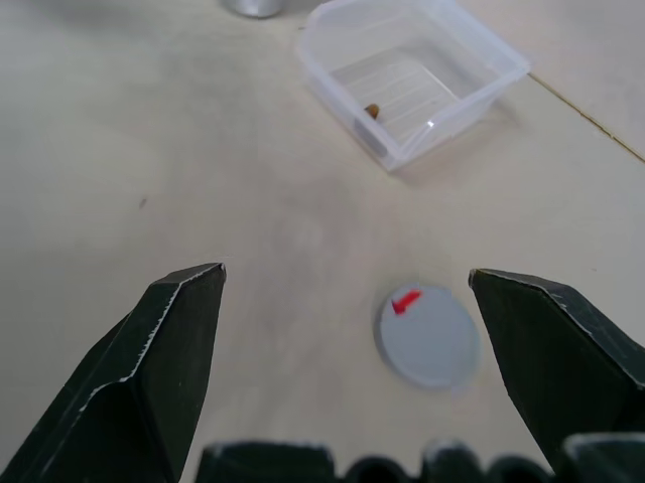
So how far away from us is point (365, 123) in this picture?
24.5 centimeters
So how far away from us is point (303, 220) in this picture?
22.3 centimeters
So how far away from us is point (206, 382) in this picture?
8.9 centimeters
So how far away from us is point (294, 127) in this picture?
25.4 centimeters
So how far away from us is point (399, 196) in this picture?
24.2 centimeters
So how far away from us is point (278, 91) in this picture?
26.7 centimeters
